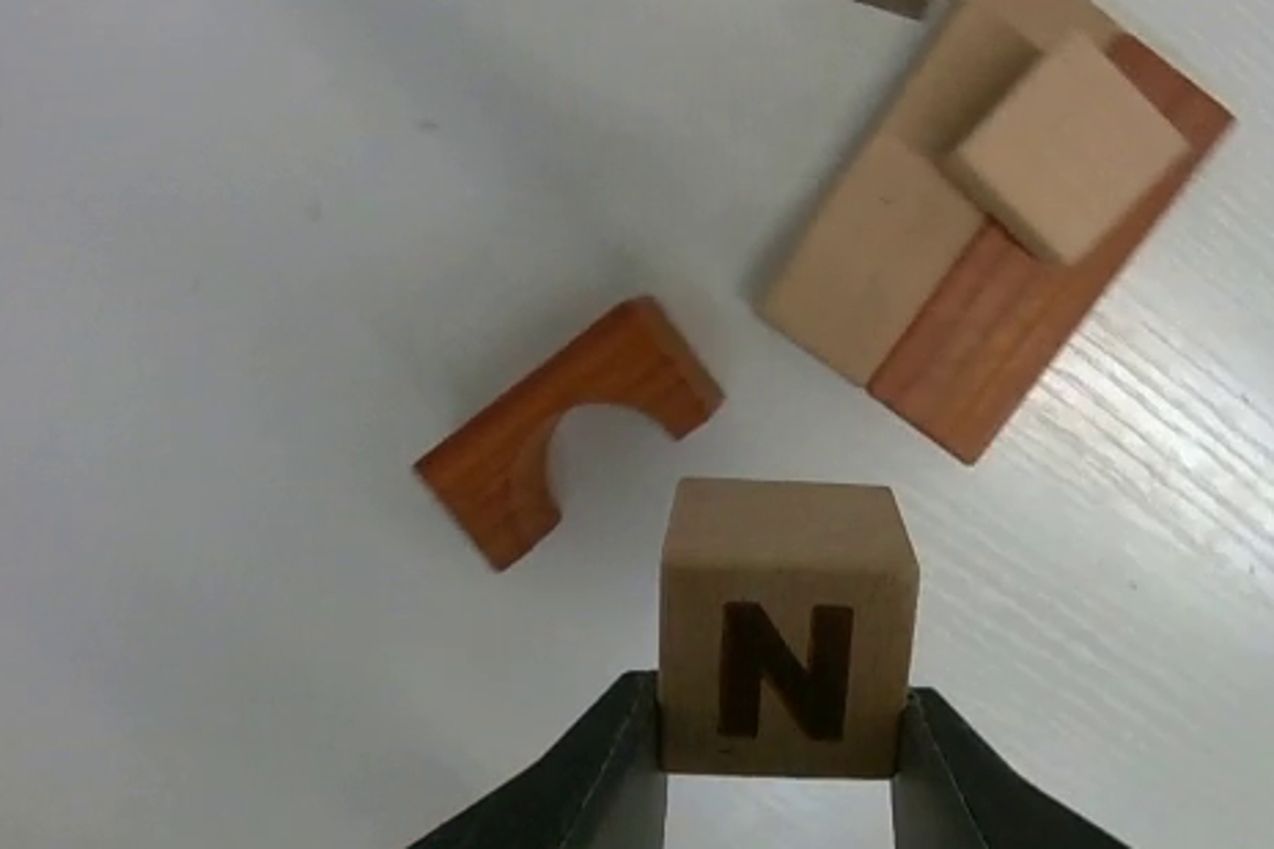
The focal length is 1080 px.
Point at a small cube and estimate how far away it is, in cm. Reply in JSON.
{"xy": [789, 592], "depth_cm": 12.3}
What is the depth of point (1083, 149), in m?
0.192
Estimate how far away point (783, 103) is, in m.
0.233
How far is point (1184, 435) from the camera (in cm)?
24.9
